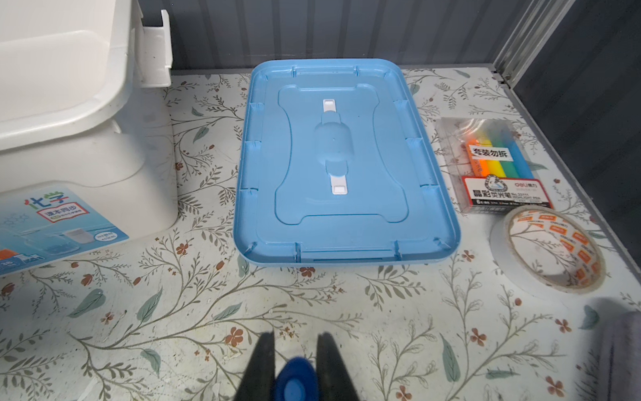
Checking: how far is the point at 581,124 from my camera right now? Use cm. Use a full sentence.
Seen from the camera, the point at 581,124 lies at a depth of 42.5 cm.
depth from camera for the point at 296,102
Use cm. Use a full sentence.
The point at 296,102 sits 41.0 cm from the camera.
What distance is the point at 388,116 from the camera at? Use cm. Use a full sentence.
The depth at the point at 388,116 is 40.5 cm.
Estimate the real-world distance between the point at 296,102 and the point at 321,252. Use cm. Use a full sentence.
The direct distance between the point at 296,102 and the point at 321,252 works out to 23.3 cm.
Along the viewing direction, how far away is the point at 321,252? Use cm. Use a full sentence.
From the viewpoint of this photo, the point at 321,252 is 28.8 cm away.
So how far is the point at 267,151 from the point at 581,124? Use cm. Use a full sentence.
The direct distance between the point at 267,151 and the point at 581,124 works out to 45.8 cm.
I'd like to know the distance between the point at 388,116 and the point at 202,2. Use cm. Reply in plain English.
Straight-line distance, the point at 388,116 to the point at 202,2: 33.1 cm.
